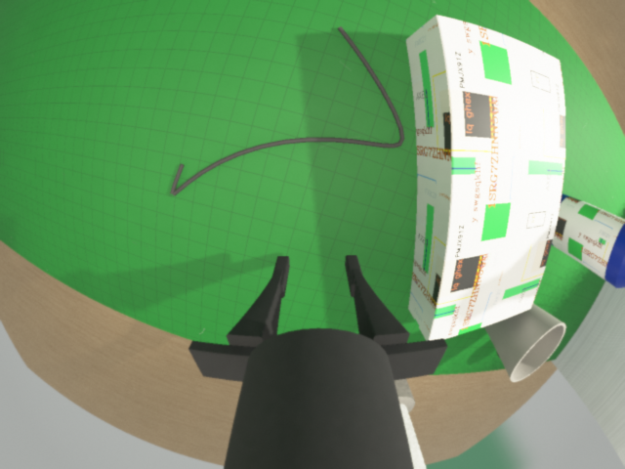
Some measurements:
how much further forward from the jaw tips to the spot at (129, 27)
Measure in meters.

Depth-wise, along the approach, the spot at (129, 27) lies in front of the fingers by 0.033 m.

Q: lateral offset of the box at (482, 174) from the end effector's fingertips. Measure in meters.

The lateral move that lines the hand up with the box at (482, 174) is 0.109 m to the right.

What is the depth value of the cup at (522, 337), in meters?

The depth of the cup at (522, 337) is 0.174 m.

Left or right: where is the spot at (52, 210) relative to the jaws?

With respect to the fingers, the spot at (52, 210) is located on the left.

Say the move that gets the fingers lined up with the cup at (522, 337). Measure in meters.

Aiming the tool tip at the cup at (522, 337) without moving forward requires 0.213 m to the right and 0.078 m down.

